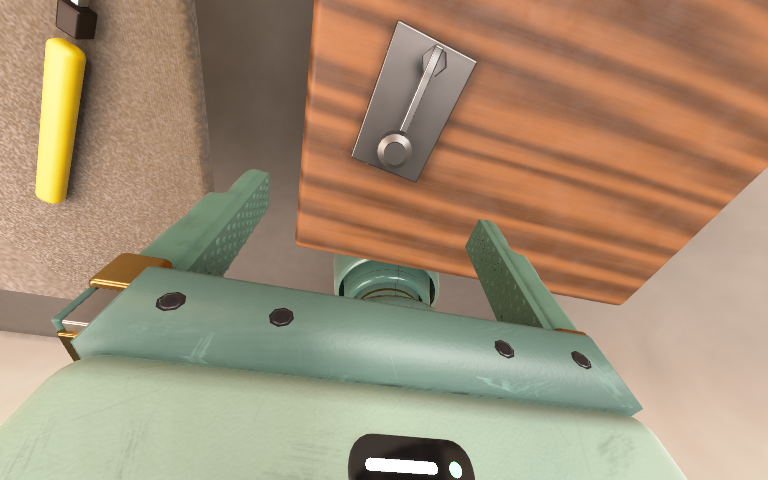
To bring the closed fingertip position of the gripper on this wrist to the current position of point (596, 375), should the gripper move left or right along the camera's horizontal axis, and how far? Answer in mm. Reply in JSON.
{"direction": "right", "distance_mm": 54}

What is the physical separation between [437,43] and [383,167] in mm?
152

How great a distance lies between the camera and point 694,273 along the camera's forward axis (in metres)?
0.92

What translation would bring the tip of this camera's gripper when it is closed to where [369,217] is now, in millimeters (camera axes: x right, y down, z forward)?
(-19, -21, 295)

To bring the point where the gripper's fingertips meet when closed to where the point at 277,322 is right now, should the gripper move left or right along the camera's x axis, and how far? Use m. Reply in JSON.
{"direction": "left", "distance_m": 0.017}

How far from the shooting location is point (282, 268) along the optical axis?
4.831ft

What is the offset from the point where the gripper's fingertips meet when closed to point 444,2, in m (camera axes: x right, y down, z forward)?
(0.068, -0.236, 0.146)

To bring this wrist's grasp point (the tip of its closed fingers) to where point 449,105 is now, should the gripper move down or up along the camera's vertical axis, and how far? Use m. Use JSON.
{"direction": "up", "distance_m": 0.149}

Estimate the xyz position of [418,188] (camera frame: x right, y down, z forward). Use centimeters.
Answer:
(5.1, -7.7, 41.9)

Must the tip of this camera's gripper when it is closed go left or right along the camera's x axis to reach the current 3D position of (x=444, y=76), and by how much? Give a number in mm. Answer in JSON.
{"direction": "right", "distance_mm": 74}

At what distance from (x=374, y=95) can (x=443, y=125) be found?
9.3 centimetres

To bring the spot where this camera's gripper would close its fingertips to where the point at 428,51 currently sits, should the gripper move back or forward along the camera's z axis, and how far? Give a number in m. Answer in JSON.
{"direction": "forward", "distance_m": 0.147}

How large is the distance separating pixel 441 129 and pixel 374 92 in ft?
0.31

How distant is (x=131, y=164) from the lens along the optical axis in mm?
394

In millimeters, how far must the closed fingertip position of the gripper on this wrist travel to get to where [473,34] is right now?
287

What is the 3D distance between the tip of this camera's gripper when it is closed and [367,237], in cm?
31.8

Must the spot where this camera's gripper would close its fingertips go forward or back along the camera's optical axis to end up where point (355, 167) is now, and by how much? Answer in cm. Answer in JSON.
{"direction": "forward", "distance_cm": 24.8}

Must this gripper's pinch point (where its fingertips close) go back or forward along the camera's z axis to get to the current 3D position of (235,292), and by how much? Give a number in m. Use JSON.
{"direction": "back", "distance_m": 0.092}

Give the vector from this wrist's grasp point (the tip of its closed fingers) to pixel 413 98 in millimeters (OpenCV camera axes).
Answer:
(38, -148, 172)

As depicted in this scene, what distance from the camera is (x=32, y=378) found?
5.208 ft
